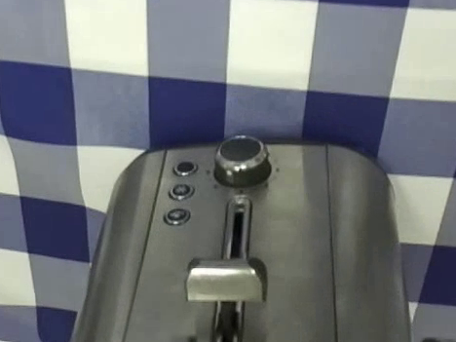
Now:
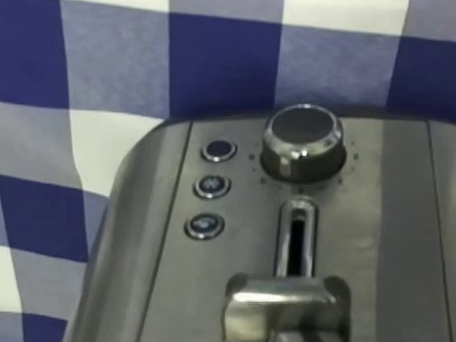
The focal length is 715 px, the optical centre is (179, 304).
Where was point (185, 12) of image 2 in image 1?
[160, 76]
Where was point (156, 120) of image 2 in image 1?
[140, 150]
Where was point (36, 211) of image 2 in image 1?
[50, 224]
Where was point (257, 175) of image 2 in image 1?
[212, 183]
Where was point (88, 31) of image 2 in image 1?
[91, 90]
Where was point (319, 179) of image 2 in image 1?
[252, 184]
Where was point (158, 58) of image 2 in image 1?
[141, 109]
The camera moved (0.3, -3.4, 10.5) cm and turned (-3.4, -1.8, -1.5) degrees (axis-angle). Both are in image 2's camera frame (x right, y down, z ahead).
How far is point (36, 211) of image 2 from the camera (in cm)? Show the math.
In image 1: (50, 224)
Lens distortion: small
Corrected for the turn = (50, 224) rotated by (3.4, 1.8, 1.5) degrees = (75, 178)
Shift in x = 75 - 36 = 39 px
Pixels from centre = 75 - 179 = -104 px
Depth = (focal length · move right - pixels from centre · move ahead) / shift = (715 · 0.3 - (-104) · 10.5) / 39 = (214.5 - (-1092)) / 39 = 1306.5 / 39 = 33.5 cm
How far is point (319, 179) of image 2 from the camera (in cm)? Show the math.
In image 1: (252, 184)
Lens distortion: small
Corrected for the turn = (252, 184) rotated by (3.4, 1.8, 1.5) degrees = (280, 142)
Shift in x = 280 - 319 = -39 px
Pixels from centre = 280 - 179 = 101 px
Depth = (focal length · move right - pixels from centre · move ahead) / shift = (715 · 0.3 - 101 · 10.5) / (-39) = (214.5 - 1060.5) / (-39) = -846 / (-39) = 21.7 cm
